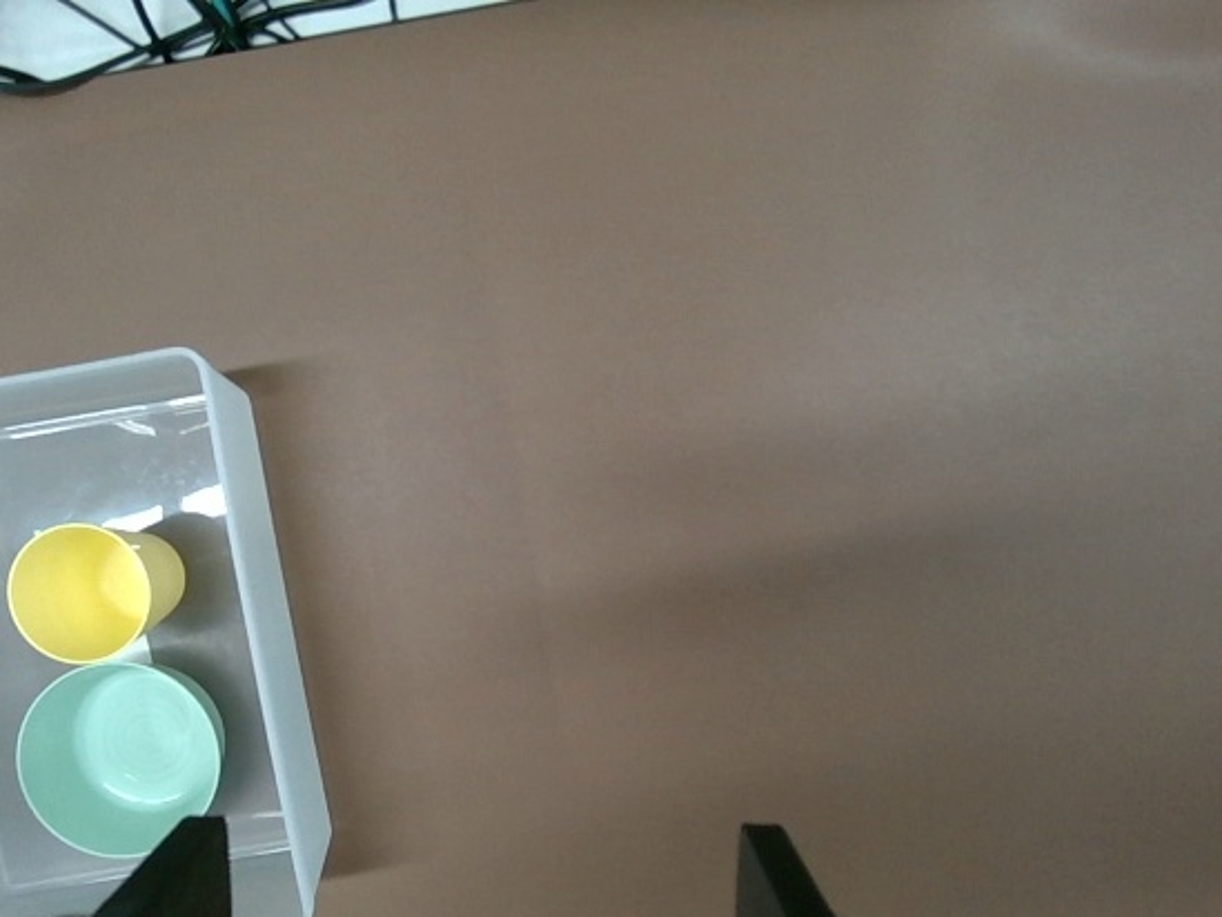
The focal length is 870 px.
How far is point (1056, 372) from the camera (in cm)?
55.6
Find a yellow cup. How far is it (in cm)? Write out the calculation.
Position in the image: (92, 588)
Endpoints: (95, 526), (95, 659)
Size in pixels = 659 - 526 = 133 px
Physical size ~ 7.6 cm
Distance from the camera = focal length * physical size / size in pixels = 870 * 7.6 / 133 = 49.7 cm
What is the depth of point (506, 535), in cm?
55.3
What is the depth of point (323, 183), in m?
0.537
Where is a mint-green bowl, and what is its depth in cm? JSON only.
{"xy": [121, 740], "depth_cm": 55.3}
